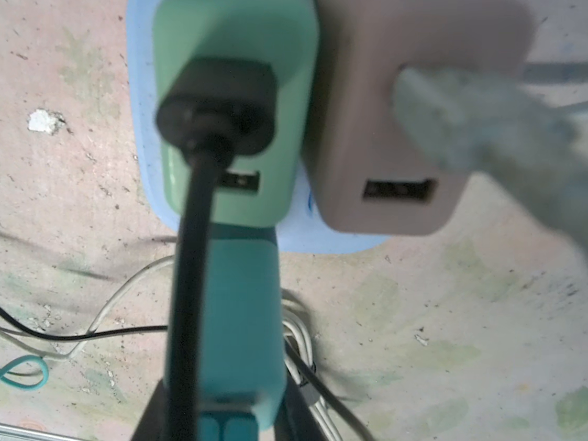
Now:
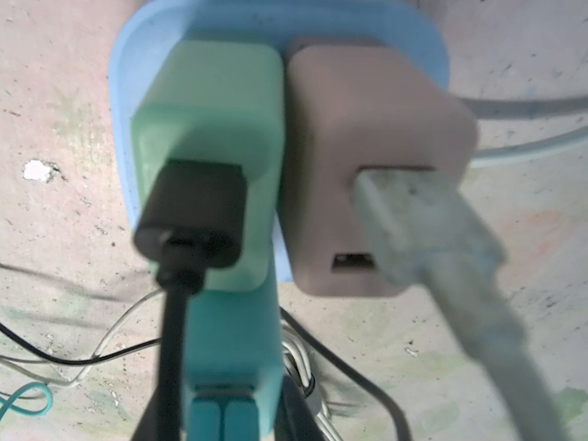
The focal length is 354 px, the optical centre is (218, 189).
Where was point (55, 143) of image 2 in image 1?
[62, 91]
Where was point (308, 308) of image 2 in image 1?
[315, 287]
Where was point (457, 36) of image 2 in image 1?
out of view
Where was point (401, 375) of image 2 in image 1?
[409, 365]
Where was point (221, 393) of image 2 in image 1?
moved
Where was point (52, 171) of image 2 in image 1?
[58, 122]
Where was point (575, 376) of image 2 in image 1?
out of view
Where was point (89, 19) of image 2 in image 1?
out of view
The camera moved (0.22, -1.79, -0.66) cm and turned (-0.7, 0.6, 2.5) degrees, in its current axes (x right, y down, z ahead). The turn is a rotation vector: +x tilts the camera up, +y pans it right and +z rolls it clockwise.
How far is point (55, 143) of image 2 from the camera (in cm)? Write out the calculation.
In image 1: (62, 91)
Lens distortion: small, but non-square pixels can throw off triangulation
Depth by eye ≈ 14.8 cm
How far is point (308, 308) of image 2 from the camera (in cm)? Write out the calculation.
In image 1: (315, 287)
Lens distortion: small, but non-square pixels can throw off triangulation
Depth by eye ≈ 19.3 cm
